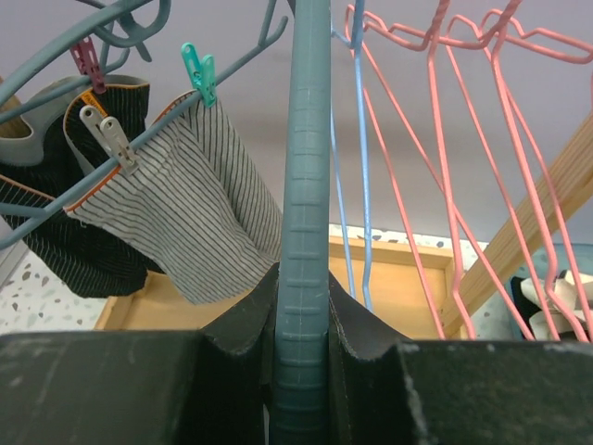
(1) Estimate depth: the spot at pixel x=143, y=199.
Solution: Roughly 30.8 centimetres from the viewpoint.
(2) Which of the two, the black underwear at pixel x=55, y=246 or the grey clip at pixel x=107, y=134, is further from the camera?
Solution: The farther one is the black underwear.
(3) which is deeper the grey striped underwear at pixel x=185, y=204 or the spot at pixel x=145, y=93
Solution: The spot at pixel x=145, y=93 is the farther one.
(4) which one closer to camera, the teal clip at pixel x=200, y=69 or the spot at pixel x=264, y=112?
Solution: Closer: the teal clip at pixel x=200, y=69
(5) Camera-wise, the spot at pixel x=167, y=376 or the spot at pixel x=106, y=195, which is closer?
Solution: I'd say the spot at pixel x=167, y=376.
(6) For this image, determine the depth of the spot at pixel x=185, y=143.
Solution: Its depth is about 32.6 centimetres.
